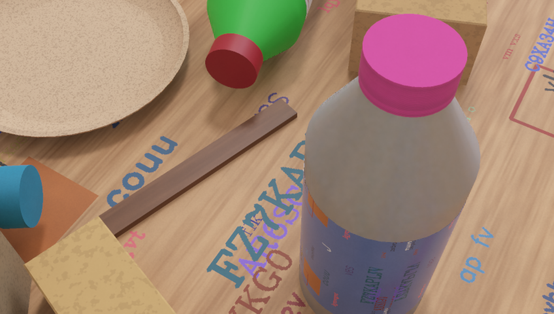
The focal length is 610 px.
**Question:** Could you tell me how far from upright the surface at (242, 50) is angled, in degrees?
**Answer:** 65°.

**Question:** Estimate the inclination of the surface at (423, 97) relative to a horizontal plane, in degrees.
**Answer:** 90°.

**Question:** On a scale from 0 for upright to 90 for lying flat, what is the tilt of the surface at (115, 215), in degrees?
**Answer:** 90°.

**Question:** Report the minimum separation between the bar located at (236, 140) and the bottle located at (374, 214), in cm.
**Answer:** 6 centimeters.

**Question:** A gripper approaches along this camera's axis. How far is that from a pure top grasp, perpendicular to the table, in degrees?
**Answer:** 36°.

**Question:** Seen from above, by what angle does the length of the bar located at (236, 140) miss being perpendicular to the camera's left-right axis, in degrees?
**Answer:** 50°.

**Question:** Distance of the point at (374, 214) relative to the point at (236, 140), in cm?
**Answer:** 16 centimeters.

